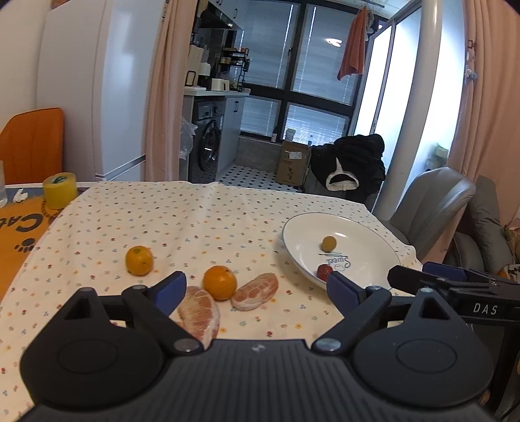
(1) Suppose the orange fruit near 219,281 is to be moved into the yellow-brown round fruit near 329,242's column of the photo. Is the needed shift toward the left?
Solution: no
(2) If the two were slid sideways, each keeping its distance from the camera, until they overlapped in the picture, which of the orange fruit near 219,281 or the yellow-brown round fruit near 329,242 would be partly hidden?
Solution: the yellow-brown round fruit
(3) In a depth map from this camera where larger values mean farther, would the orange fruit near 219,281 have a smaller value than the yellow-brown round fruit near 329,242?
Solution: yes
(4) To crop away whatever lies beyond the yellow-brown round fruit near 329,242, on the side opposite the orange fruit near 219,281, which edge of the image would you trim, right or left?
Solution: right
